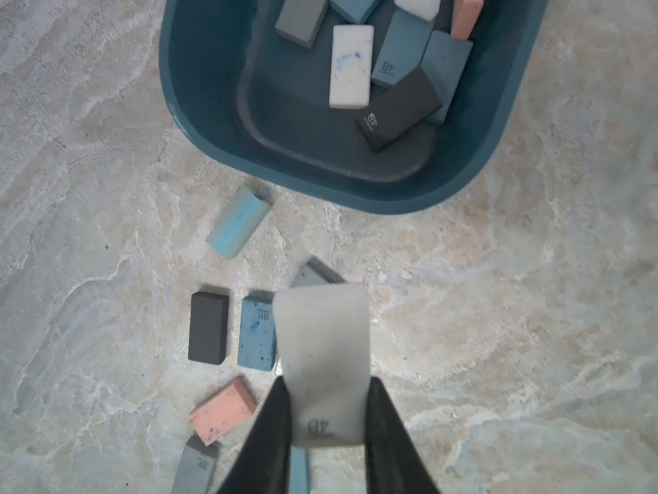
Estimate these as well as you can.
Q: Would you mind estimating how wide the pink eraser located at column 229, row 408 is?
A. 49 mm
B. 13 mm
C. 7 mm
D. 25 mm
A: D. 25 mm
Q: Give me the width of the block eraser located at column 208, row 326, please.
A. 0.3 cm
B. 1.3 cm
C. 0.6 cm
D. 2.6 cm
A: D. 2.6 cm
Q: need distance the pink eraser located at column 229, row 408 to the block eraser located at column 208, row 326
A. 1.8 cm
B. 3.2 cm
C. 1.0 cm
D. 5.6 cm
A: D. 5.6 cm
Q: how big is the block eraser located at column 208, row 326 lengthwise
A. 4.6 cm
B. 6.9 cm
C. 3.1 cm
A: A. 4.6 cm
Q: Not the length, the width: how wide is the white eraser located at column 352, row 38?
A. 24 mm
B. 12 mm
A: A. 24 mm
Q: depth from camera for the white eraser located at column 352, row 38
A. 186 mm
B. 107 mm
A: A. 186 mm
